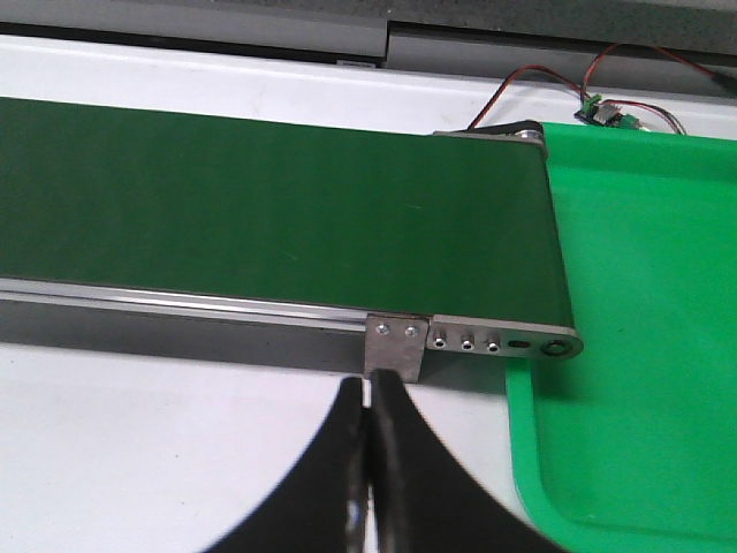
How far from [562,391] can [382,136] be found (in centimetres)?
19.8

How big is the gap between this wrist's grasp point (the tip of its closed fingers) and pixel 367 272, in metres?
0.196

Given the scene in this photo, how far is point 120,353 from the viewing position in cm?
35.0

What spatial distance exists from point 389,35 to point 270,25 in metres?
0.112

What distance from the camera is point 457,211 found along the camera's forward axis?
34.3 centimetres

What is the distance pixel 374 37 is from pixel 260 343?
0.325 metres

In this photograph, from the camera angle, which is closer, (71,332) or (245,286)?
(245,286)

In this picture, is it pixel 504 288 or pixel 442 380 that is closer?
pixel 504 288

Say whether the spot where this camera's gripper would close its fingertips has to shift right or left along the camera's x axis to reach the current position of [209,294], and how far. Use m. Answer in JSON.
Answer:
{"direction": "left", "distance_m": 0.085}

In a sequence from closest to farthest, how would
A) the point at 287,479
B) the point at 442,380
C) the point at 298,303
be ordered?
the point at 287,479 < the point at 298,303 < the point at 442,380

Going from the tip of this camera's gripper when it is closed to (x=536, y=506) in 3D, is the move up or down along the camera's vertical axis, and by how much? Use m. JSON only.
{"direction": "down", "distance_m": 0.086}

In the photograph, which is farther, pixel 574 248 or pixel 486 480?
pixel 574 248

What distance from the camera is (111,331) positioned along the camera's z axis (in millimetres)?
353

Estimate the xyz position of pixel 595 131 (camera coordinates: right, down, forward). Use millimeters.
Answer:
(183, -104, 453)

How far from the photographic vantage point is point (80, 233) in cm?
31.7

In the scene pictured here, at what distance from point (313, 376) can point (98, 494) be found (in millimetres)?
129

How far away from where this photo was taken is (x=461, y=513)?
0.067m

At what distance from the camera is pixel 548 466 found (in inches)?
12.41

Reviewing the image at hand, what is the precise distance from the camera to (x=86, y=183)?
0.340 m

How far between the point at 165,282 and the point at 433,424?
170 millimetres

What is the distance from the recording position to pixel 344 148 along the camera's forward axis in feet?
1.222

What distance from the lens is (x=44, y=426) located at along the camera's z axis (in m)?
0.319

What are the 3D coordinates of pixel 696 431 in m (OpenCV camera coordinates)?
(0.191, 0.097, 0.330)

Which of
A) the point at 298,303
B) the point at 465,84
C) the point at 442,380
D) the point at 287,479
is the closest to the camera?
the point at 287,479

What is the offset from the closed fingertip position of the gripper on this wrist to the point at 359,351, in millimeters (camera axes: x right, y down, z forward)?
(-6, 23, 234)

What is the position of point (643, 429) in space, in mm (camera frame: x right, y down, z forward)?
(160, 96, 330)

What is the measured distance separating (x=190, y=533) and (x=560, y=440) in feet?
0.674
